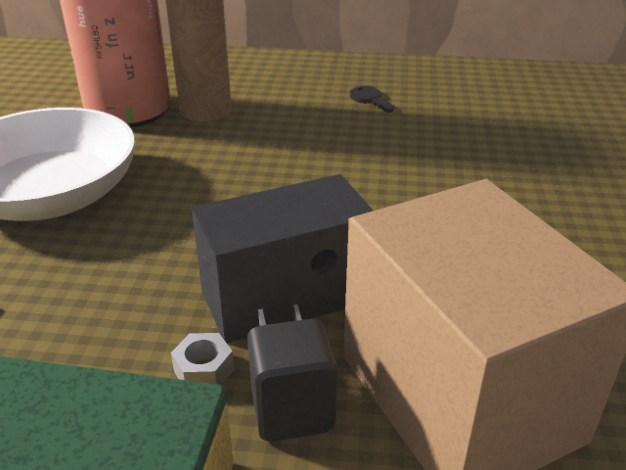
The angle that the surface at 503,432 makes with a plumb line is 0 deg.
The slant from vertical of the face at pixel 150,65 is 0 deg.
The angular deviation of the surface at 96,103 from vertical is 0 deg.
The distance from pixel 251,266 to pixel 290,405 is 55 millimeters.
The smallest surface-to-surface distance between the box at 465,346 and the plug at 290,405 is 13 millimeters.
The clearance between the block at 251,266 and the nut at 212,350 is 4 millimeters.
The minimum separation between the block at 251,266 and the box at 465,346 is 23 millimeters.
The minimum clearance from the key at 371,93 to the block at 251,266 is 151 millimeters.
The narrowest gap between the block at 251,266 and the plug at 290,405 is 13 millimeters.
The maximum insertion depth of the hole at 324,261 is 10 millimeters.
